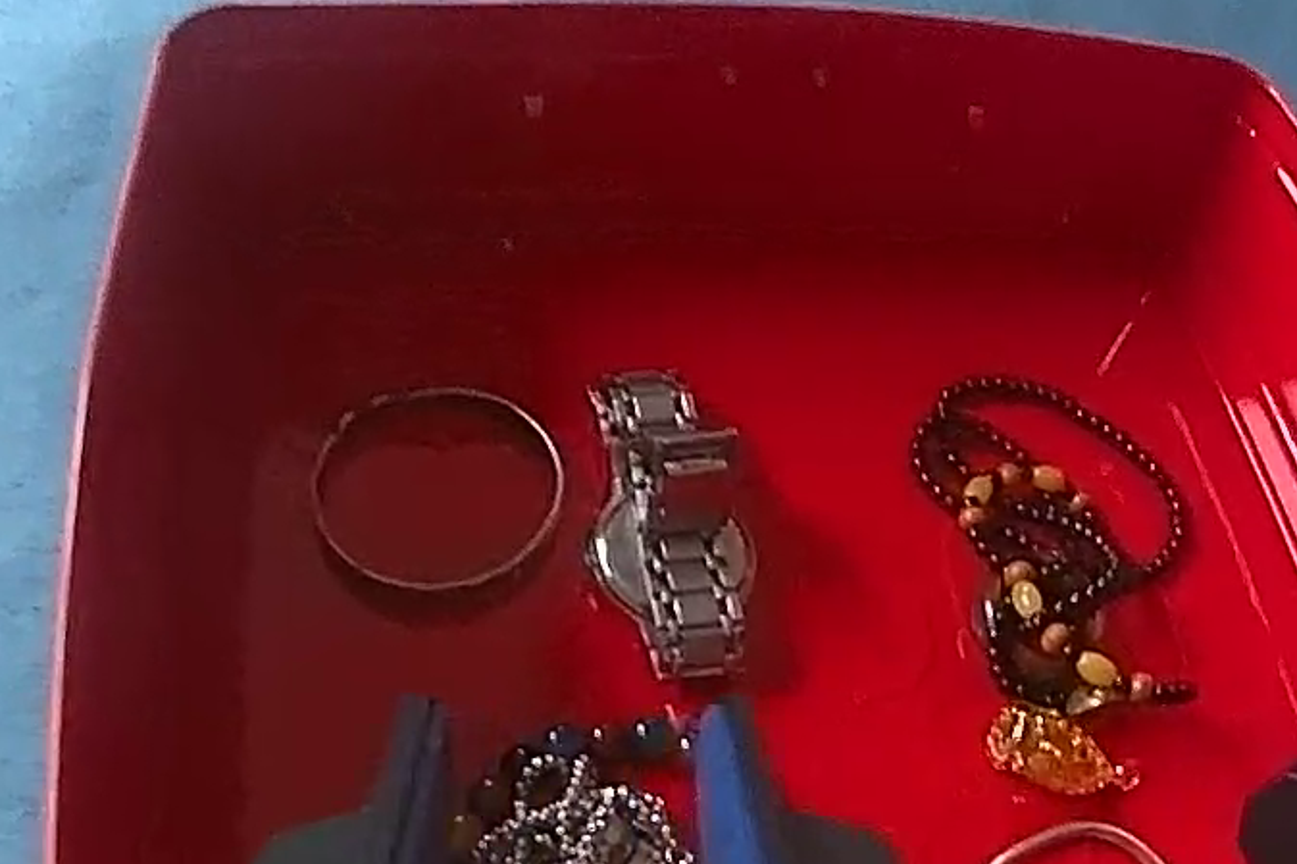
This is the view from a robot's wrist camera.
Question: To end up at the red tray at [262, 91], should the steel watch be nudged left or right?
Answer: Left.

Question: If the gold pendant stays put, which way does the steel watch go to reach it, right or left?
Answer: Right.

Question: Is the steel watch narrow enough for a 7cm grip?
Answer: Yes.

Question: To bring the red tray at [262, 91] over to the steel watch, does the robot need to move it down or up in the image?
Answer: Down.

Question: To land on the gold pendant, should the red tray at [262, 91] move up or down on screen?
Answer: Down.

